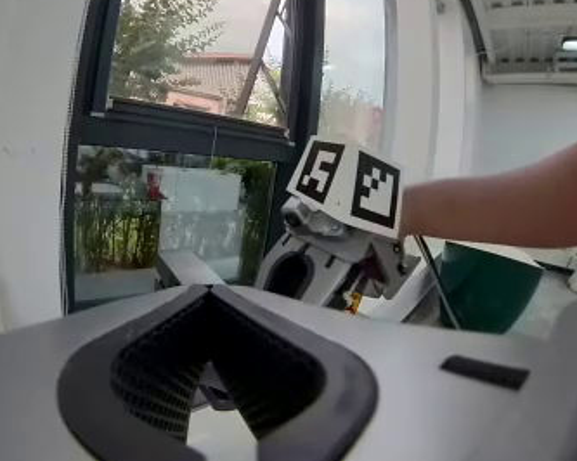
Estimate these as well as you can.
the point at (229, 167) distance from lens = 94.6 cm
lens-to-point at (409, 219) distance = 27.4 cm
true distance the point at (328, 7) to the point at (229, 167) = 100.7 cm
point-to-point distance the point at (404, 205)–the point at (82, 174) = 78.3 cm
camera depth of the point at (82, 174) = 58.8 cm
